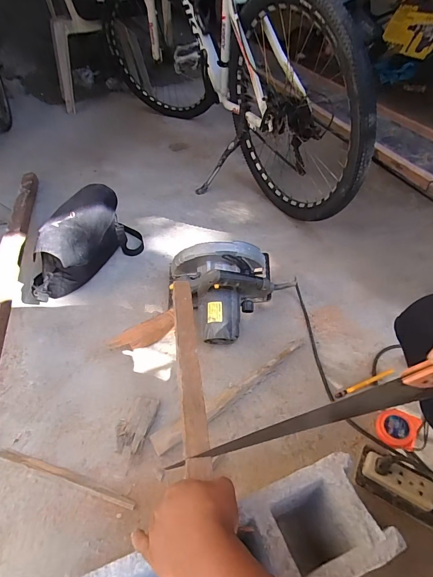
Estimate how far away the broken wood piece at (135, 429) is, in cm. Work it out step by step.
Edge pixels: (147, 397), (120, 453)
Real size across the line of sight ≈ 12.9 cm
Size in the image = √((147 − 120)² + (453 − 397)²) = 62 px
Focal length ≈ 330 px
Distance from the camera = focal length × real size / size in the image = 330 × 12.9 / 62 = 68.7 cm
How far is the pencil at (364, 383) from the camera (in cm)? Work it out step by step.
Edge pixels: (335, 397), (393, 371)
Real size across the line of sight ≈ 14.2 cm
Size in the image = √((393 − 335)² + (397 − 371)²) = 64 px
Distance from the camera = focal length × real size / size in the image = 330 × 14.2 / 64 = 73.2 cm
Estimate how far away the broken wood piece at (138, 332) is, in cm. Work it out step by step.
Edge pixels: (109, 348), (174, 316)
Real size across the line of sight ≈ 18.0 cm
Size in the image = √((174 − 109)² + (348 − 316)²) = 72 px
Distance from the camera = focal length × real size / size in the image = 330 × 18.0 / 72 = 82.5 cm
